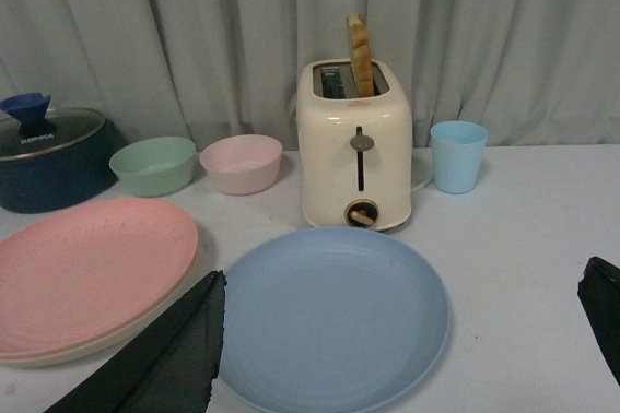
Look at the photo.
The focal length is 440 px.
Input: Judging by the image, how wide do you think the cream toaster is in inches? A rough figure will do. Leave out the unit.
Output: 5
Input: depth from camera for the blue plate seen at column 336, row 320
Measure in inches. A rough figure will do. Leave out the unit.
Output: 16
Input: Estimate the true distance between the blue plate seen at column 336, row 320 and the pink plate seen at column 89, row 274. Measure in inches. A rough figure will do. Leave out the unit.
Output: 11
Input: depth of the cream toaster
Measure in inches. A rough figure will do. Leave out the unit.
Output: 18
